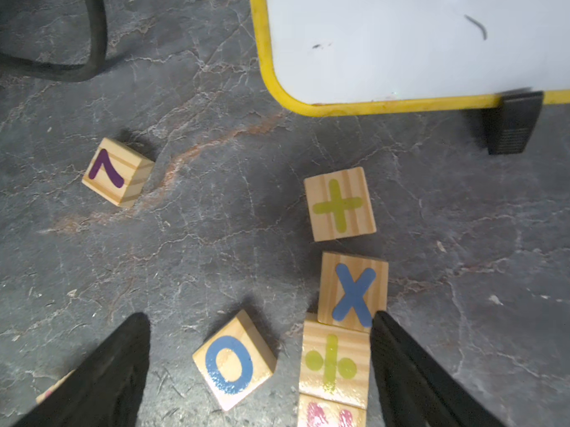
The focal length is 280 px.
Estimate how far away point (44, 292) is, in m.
0.180
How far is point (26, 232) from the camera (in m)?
0.190
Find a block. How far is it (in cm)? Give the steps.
Position in the image: (234, 359)
Endpoints: (207, 383), (262, 338)
Span in the image = sqrt((262 - 207)^2 + (383 - 338)^2) = 71 px
Actual span: about 3.3 cm
Distance from the camera = focal length * actual span / span in the image = 280 * 3.3 / 71 = 13.0 cm
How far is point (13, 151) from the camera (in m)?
0.202
